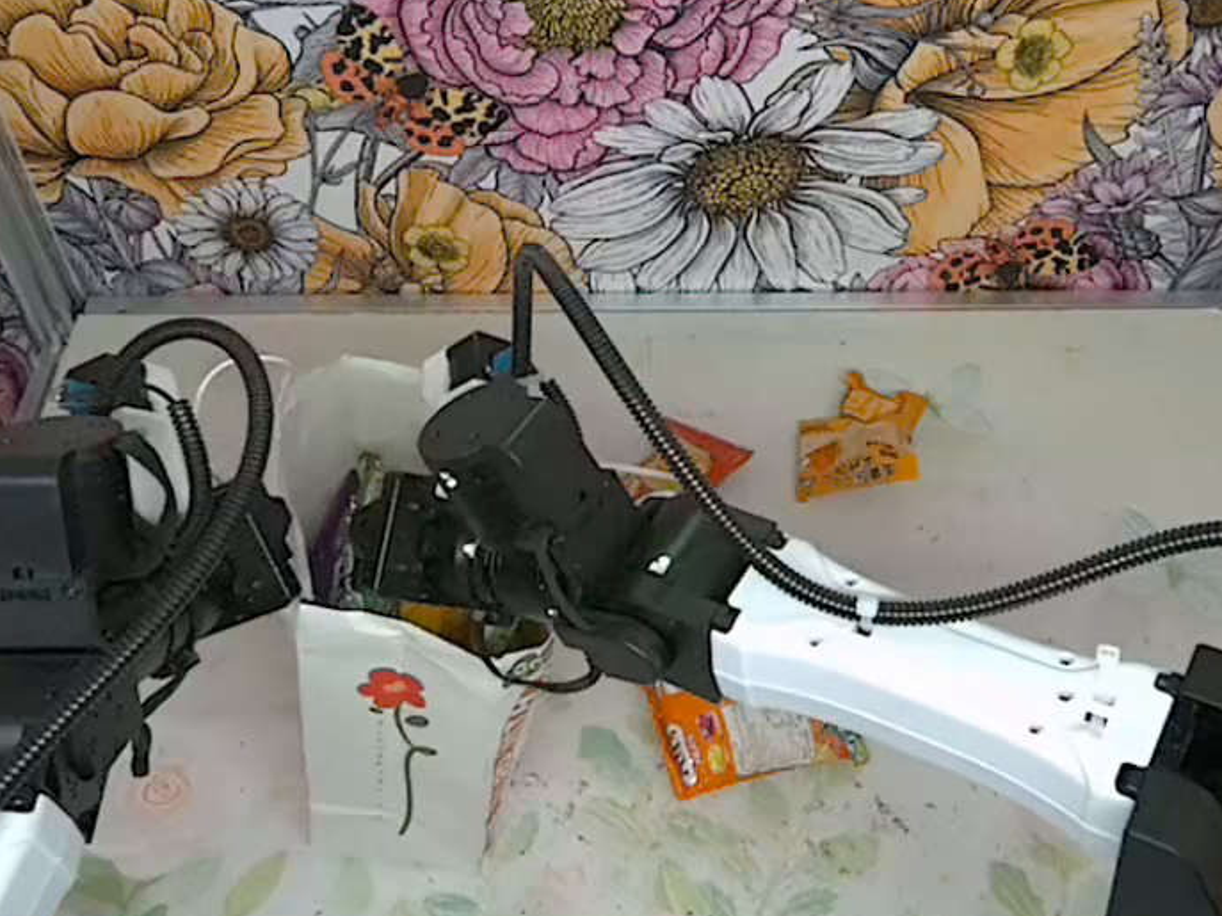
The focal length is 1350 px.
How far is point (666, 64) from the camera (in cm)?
107.8
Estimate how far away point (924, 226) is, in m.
1.211
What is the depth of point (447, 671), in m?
0.719
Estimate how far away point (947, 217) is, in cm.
120.2
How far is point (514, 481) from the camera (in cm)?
59.9
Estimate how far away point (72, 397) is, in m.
0.630
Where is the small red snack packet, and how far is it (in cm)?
(712, 461), 108.2 cm
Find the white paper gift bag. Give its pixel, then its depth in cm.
(393, 737), 78.9 cm
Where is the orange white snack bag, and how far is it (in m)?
(705, 740), 0.917 m
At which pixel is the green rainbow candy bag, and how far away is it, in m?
(404, 564), 0.695 m
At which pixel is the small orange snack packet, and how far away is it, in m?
(872, 445), 1.094 m
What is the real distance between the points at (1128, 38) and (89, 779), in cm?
92.0
